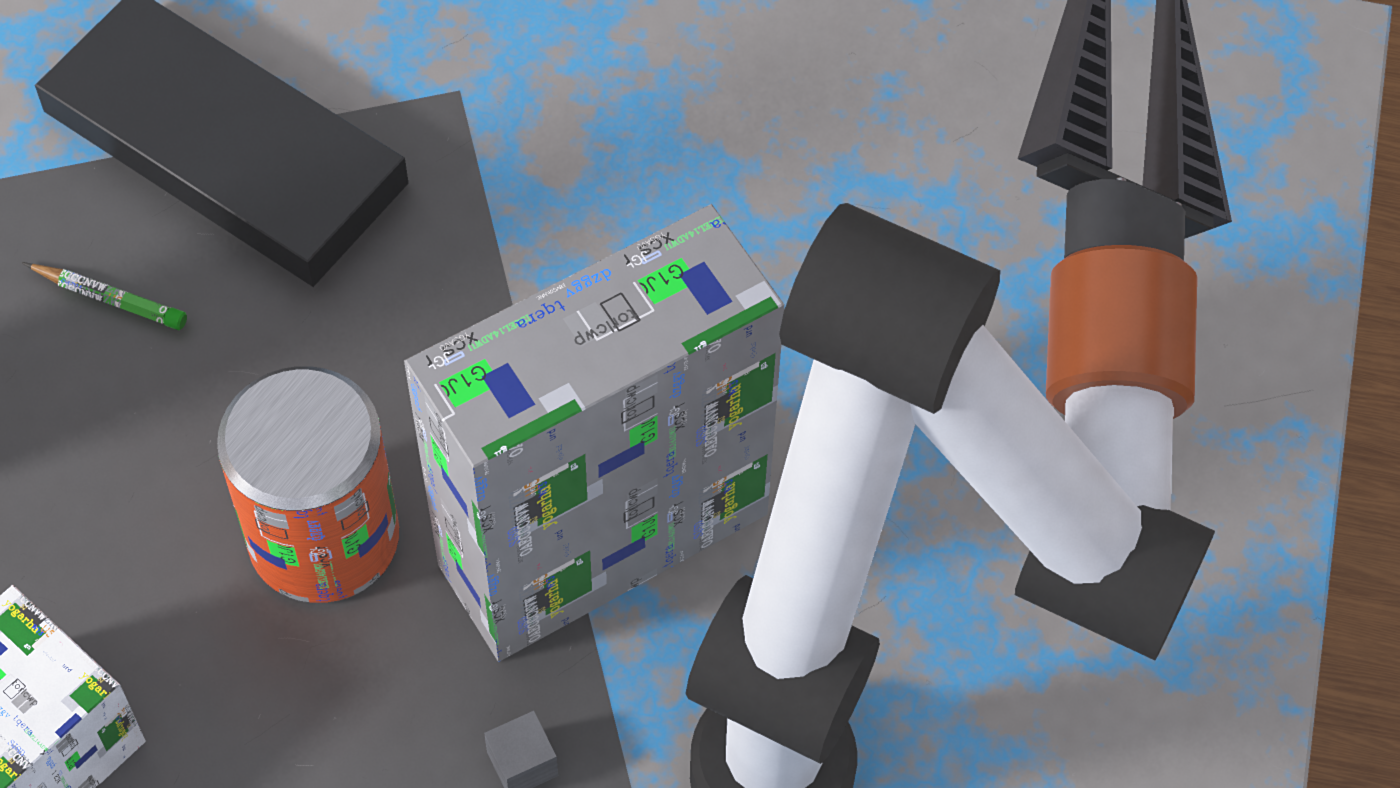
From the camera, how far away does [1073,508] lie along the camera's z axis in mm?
1060

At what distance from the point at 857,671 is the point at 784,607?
0.051 metres

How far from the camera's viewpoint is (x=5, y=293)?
1385 millimetres

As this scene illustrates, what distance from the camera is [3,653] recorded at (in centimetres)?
121.3

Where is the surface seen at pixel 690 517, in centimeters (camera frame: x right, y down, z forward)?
(-0.4, 5.8, 127.9)

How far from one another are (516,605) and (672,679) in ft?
0.298

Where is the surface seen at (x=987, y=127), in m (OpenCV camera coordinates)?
(0.154, -0.142, 1.443)

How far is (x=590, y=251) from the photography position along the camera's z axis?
4.600 ft

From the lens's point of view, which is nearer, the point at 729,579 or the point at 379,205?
the point at 729,579

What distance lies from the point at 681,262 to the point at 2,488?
1.284 feet

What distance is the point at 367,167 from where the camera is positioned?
139.4cm

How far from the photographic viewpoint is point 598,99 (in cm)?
144.8

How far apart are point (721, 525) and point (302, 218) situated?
272 mm

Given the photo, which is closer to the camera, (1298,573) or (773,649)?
(773,649)

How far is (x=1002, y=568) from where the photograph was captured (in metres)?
1.319

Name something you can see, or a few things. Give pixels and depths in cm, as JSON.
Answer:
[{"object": "box", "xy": [224, 136], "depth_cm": 140.2}, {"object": "can", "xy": [310, 483], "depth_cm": 121.2}]

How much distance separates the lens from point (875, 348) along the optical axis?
3.225 ft

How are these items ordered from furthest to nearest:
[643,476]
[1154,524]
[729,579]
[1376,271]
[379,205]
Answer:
[1376,271] > [379,205] > [729,579] > [643,476] > [1154,524]
